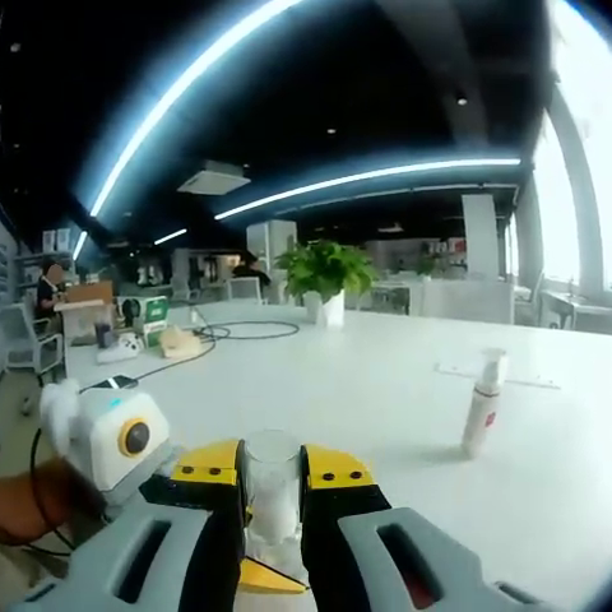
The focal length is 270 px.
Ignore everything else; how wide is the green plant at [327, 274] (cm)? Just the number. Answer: 20.3
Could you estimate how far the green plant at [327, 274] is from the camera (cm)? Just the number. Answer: 87.7
